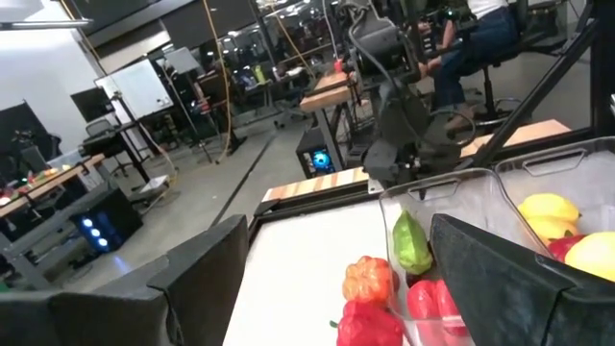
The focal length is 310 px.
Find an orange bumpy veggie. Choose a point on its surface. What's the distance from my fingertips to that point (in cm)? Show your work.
Where the fingertips would meet: pixel (339, 230), depth ~ 11.0 cm
Orange bumpy veggie: pixel (368, 282), depth ~ 41.0 cm
Forward = object depth - fingertip depth = 41.0 - 11.0 = 30.0 cm
Right of the fingertips ~ 6.6 cm
Down from the fingertips ~ 12.1 cm
Straight-line distance = sqrt(forward**2 + right**2 + down**2) = sqrt(30.0**2 + 6.6**2 + 12.1**2) = 33.0 cm
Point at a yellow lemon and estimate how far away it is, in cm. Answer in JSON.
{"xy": [543, 205], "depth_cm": 43.1}
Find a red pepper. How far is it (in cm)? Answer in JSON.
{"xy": [370, 327], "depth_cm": 35.0}
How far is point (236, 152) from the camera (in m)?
4.56
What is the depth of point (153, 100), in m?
4.56
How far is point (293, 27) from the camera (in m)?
4.13
